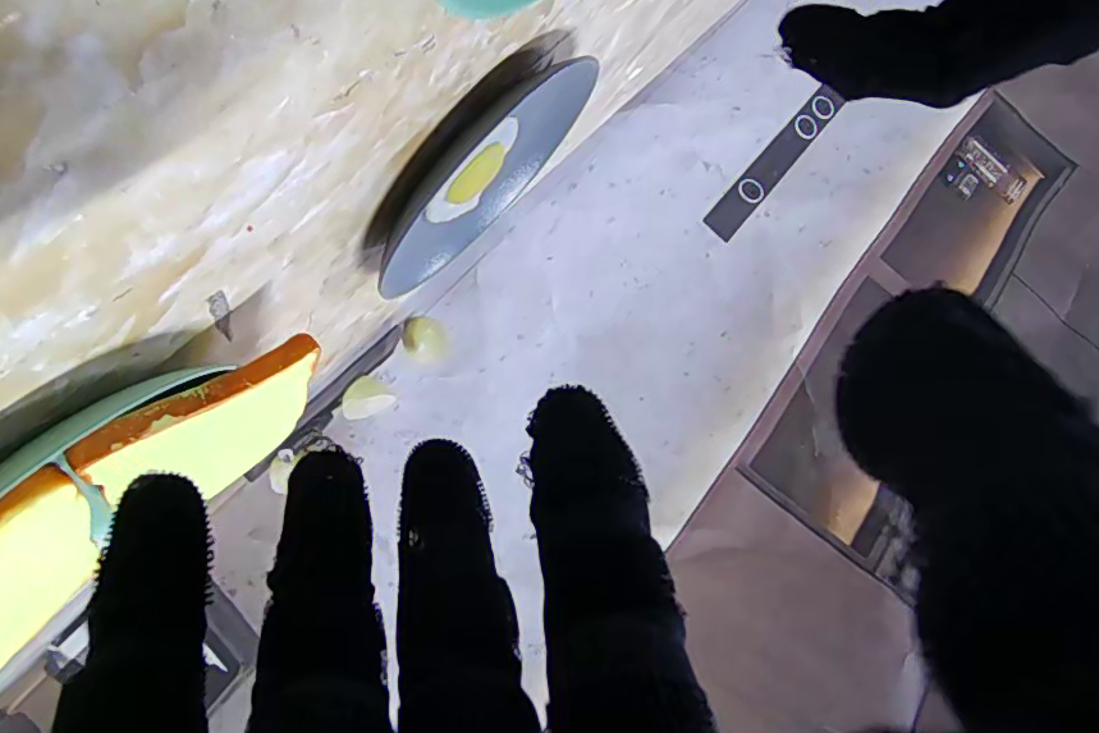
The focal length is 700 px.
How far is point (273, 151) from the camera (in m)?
0.227
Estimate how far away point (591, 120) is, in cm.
64.4
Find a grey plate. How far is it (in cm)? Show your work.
Pixel: (541, 118)
Endpoints: (381, 274), (596, 60)
Apparent size = √((596 - 381)² + (274 - 60)²) = 303 px
True size ≈ 17.3 cm
Depth = focal length × true size / apparent size = 700 × 17.3 / 303 = 40.0 cm
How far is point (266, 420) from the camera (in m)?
0.340
